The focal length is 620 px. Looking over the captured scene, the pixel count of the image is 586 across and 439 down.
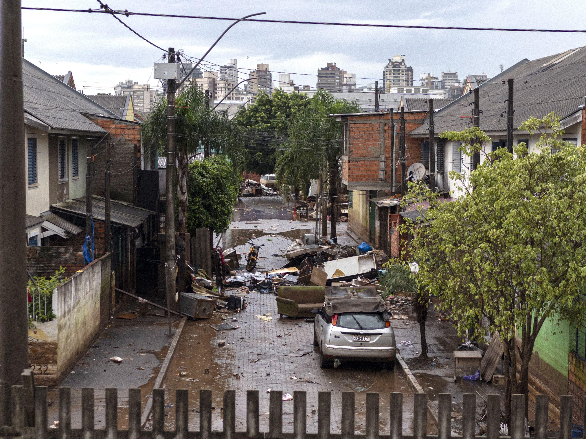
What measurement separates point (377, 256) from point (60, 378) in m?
18.0

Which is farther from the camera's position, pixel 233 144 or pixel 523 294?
pixel 233 144

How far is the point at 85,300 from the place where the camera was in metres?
14.8

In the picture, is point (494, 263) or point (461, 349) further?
point (461, 349)

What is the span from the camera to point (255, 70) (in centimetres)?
2945

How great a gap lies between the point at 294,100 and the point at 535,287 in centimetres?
5702

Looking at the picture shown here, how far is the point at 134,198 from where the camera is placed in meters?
24.6

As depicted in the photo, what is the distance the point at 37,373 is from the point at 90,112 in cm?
1573

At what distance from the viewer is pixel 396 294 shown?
907 inches

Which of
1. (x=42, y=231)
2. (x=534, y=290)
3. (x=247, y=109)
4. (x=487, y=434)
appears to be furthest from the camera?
(x=247, y=109)

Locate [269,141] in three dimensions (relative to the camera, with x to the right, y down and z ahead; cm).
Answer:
(-236, -789, 6292)

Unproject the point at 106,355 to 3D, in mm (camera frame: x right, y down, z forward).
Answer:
(-4463, 3244, 14962)

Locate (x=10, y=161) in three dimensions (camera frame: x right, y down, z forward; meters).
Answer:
(-2.95, -0.61, 6.53)

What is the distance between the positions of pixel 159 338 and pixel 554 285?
1114 centimetres

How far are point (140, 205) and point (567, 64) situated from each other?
1783 cm

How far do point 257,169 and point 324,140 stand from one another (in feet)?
100

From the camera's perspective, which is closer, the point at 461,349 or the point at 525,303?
the point at 525,303

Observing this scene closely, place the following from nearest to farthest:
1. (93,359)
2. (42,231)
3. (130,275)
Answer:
(93,359) < (42,231) < (130,275)

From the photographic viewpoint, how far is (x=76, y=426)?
1001 centimetres

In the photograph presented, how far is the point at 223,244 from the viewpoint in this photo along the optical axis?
35.3 meters

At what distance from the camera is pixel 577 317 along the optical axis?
29.4 feet

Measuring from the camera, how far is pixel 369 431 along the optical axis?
22.3 feet

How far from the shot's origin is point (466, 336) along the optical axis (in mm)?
9918
